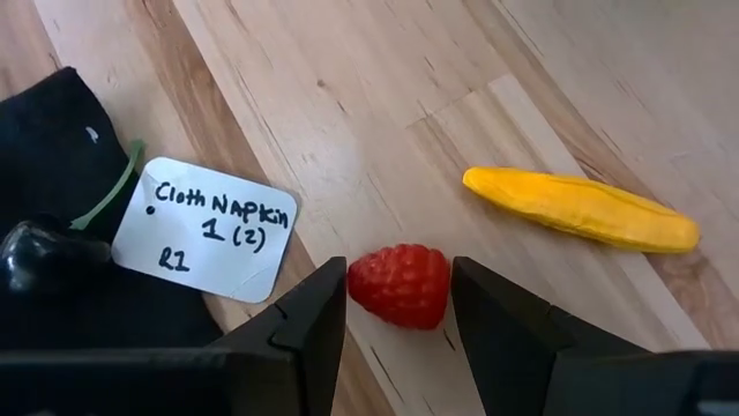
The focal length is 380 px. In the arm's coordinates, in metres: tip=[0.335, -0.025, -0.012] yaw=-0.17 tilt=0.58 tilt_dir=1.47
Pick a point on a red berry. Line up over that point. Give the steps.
Red berry: at (397, 287)
Spot straight below the gripper: (406, 276)
Error right in the image ≈ -0.003 m
Error up in the image ≈ -0.004 m
Image right, in the arm's axes = (cos(yaw), sin(yaw)) = (cos(-0.17), sin(-0.17)) = (0.986, -0.169)
Image up, in the arm's axes = (-sin(yaw), cos(yaw)) = (0.169, 0.986)
Move = error right * image right + error up * image up = -0.003 * (0.986, -0.169) + (-0.004) * (0.169, 0.986) = (-0.004, -0.003) m
Goal = tip + move = (0.335, -0.025) + (-0.004, -0.003) = (0.331, -0.028) m
Length of the move = sqrt((-0.004)^2 + (-0.003)^2) = 0.005 m
Lined up before the move (within 0.02 m)? 0.005 < 0.02, so yes
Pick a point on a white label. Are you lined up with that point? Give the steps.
White label: at (208, 231)
Spot straight below the gripper: (406, 276)
Error right in the image ≈ -0.060 m
Error up in the image ≈ 0.013 m
Image right, in the arm's axes = (cos(yaw), sin(yaw)) = (cos(-0.17), sin(-0.17)) = (0.986, -0.169)
Image up, in the arm's axes = (-sin(yaw), cos(yaw)) = (0.169, 0.986)
Move = error right * image right + error up * image up = -0.060 * (0.986, -0.169) + 0.013 * (0.169, 0.986) = (-0.057, 0.023) m
Goal = tip + move = (0.335, -0.025) + (-0.057, 0.023) = (0.278, -0.002) m
Length of the move = sqrt((-0.057)^2 + 0.023^2) = 0.061 m
Lined up (within 0.02 m)? 0.061 >= 0.02, so no
